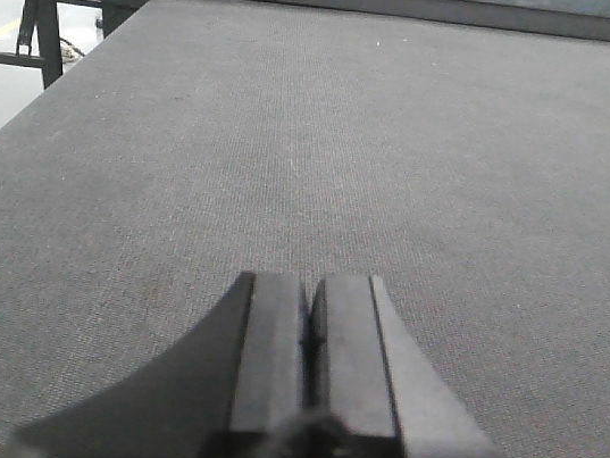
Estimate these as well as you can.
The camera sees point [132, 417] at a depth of 0.068m.
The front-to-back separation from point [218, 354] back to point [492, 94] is 0.573m.
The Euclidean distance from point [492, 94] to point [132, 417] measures 0.662m.
